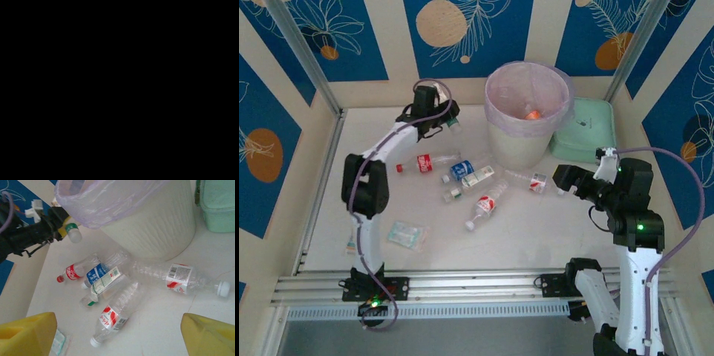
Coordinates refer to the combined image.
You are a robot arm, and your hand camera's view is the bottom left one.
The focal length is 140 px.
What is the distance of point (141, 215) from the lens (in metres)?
0.249

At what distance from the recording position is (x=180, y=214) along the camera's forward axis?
11.54 inches

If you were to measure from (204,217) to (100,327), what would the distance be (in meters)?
0.399

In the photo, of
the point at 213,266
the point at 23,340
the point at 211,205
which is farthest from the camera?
the point at 213,266

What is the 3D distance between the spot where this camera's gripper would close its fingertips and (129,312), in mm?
336

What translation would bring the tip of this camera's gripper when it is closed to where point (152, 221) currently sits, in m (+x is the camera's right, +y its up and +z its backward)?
(0.065, 0.120, -0.177)

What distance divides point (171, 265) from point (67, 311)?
44.4cm

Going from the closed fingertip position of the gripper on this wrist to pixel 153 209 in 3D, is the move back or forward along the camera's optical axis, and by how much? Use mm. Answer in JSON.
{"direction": "forward", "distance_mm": 152}

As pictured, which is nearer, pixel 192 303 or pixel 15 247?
pixel 192 303

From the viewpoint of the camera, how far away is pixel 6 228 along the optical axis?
367 millimetres

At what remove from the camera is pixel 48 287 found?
0.738 metres

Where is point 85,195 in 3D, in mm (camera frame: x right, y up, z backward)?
(-44, 104, -204)

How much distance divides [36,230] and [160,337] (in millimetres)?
440

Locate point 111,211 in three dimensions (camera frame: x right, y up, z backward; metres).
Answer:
(-0.009, 0.088, -0.225)

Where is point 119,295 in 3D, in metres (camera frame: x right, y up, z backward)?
(0.009, -0.077, -0.400)

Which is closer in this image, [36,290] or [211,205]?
[211,205]

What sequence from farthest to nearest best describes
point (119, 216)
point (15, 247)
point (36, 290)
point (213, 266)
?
point (36, 290) → point (15, 247) → point (213, 266) → point (119, 216)

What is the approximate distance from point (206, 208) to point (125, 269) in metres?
0.276

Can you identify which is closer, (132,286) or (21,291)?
(132,286)

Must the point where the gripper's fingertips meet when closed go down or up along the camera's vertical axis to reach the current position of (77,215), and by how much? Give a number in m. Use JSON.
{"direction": "up", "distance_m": 0.124}

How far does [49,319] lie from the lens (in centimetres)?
8.5

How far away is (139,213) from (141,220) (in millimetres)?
19

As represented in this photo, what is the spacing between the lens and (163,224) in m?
0.290

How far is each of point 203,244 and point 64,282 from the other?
0.570 metres

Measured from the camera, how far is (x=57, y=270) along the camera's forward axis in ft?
2.477

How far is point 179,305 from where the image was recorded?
0.355m

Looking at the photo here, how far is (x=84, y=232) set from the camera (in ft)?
2.474
